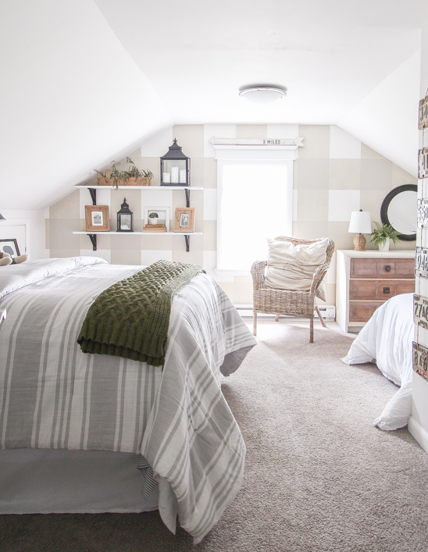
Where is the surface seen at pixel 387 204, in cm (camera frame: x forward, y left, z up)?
(493, -199, 82)

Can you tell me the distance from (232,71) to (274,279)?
2.09 m

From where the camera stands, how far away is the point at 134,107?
3.82m

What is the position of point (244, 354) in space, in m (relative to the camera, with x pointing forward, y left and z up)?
(2.94, -0.20, -0.51)

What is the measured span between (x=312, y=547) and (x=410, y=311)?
5.51 feet

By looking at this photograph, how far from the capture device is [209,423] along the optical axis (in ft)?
5.51

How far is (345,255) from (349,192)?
96 cm

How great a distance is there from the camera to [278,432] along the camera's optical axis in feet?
7.95

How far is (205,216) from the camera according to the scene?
513cm

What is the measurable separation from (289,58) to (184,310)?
2.01 meters

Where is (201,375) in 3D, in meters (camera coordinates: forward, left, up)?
(1.71, 0.05, -0.38)

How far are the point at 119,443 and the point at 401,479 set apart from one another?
4.14ft

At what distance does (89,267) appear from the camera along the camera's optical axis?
3.02 meters

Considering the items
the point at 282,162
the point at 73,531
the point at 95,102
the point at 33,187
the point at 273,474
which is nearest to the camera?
the point at 73,531

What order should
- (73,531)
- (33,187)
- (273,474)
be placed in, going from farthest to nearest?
(33,187)
(273,474)
(73,531)

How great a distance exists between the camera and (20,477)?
1.81 meters

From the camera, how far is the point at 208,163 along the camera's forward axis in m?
5.06

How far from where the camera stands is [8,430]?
168 centimetres

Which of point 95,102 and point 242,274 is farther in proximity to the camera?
point 242,274

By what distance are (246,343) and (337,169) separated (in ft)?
9.79

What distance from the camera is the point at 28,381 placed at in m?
1.71

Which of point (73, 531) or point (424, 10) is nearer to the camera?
point (73, 531)

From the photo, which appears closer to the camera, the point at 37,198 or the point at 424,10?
the point at 424,10
